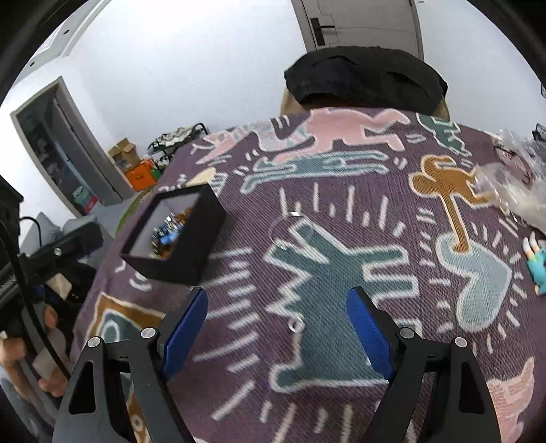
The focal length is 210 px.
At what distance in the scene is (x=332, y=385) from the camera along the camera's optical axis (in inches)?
5.14

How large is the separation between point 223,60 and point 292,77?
1.212 metres

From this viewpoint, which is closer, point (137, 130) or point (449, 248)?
point (449, 248)

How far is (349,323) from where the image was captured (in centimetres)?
16.1

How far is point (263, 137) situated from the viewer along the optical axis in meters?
0.416

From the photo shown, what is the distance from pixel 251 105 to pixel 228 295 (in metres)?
1.712

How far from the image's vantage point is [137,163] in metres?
2.021

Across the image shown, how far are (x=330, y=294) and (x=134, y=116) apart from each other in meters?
2.453

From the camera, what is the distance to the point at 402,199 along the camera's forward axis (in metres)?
0.226

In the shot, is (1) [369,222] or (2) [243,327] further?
(1) [369,222]

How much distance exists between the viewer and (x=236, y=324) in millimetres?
187

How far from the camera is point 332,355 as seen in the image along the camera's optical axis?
14.7cm

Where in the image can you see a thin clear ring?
(290, 228)

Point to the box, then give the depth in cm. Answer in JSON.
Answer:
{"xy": [201, 239], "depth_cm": 23.7}

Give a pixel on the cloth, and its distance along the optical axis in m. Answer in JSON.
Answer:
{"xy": [426, 259], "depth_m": 0.172}

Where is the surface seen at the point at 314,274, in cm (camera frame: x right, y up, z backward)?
(3.7, -3.8, -20.0)

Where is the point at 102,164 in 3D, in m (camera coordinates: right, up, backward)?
(-2.175, 0.886, -1.853)

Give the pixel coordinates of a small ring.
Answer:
[296, 324]

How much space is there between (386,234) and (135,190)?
2.924 metres

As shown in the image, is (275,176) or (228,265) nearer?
(228,265)

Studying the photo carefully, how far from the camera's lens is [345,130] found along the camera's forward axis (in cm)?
35.1
